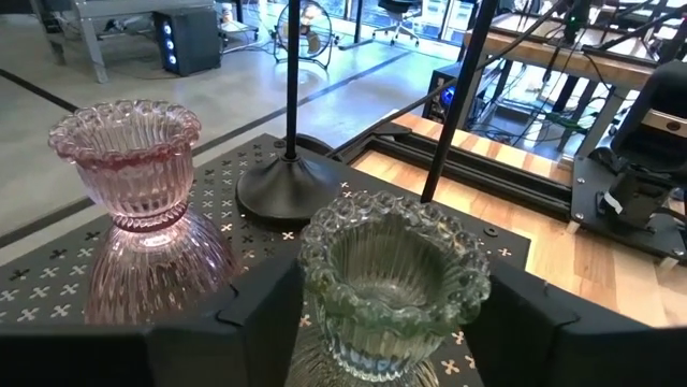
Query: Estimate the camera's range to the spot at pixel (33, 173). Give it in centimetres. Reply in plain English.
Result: Around 176cm.
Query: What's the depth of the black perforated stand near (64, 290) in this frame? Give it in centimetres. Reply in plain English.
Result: That's 16cm.
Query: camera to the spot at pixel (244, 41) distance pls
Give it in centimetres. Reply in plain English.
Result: Its depth is about 406cm.
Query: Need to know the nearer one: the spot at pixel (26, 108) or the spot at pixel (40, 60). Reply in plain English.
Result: That would be the spot at pixel (26, 108).
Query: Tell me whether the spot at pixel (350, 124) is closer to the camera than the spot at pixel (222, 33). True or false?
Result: true
